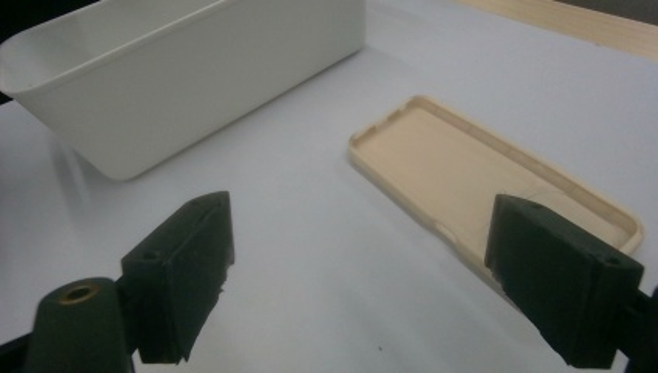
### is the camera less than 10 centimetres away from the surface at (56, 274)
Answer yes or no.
No.

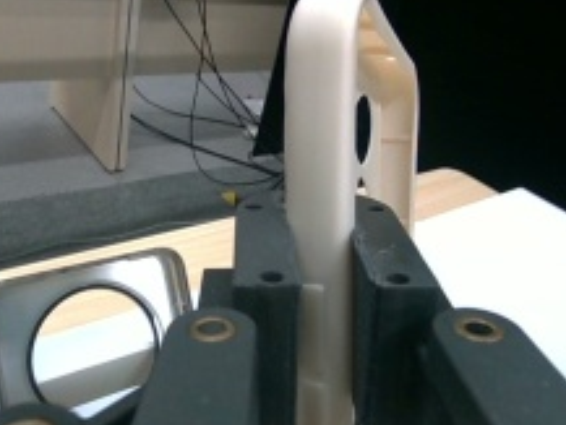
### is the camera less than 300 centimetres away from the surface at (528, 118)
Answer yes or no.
Yes.

